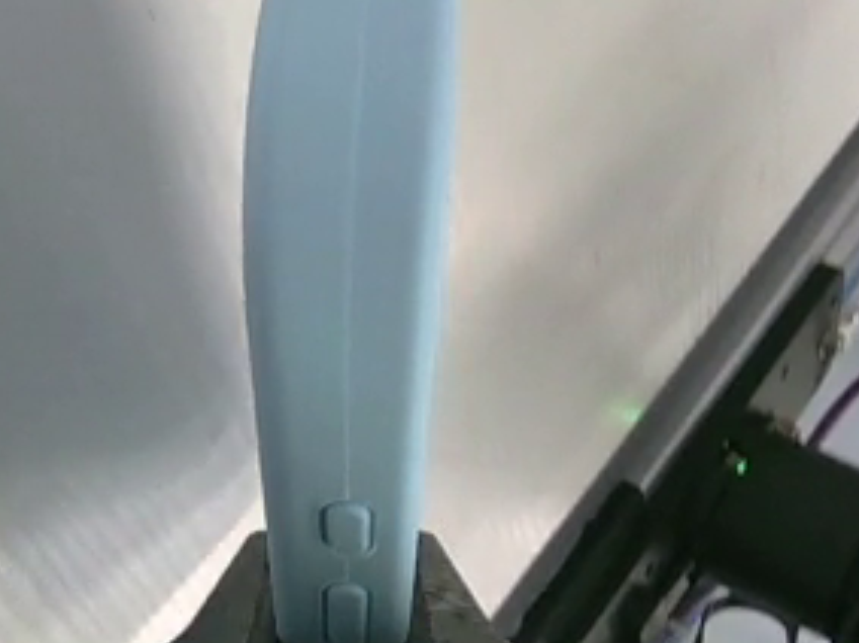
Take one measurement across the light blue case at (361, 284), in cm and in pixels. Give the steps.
Real size ≈ 1.2 cm
Edges: (247, 277), (441, 289)
Size in pixels = √((441 − 247)² + (289 − 277)²) = 194 px
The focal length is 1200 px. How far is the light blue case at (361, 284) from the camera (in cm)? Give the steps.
Depth = focal length × real size / size in pixels = 1200 × 1.2 / 194 = 7.4 cm
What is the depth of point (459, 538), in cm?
31.3
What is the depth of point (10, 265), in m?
0.159
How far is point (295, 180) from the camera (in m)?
0.070
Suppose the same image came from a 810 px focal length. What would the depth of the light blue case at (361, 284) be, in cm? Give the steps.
Depth = focal length × real size / size in pixels = 810 × 1.2 / 194 = 5.0 cm
